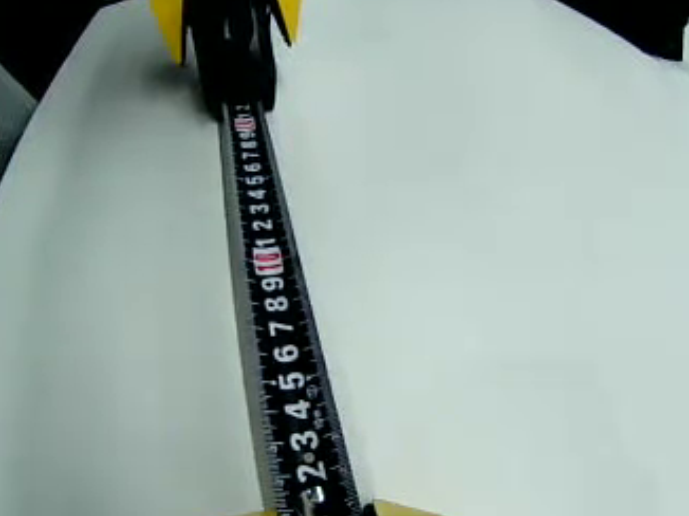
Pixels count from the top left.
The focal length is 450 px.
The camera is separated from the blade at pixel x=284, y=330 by 14.9 cm.
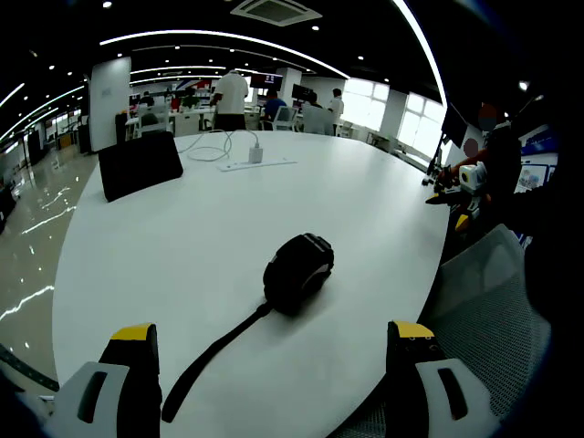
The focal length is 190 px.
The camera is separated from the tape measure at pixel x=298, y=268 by 18.9 cm.
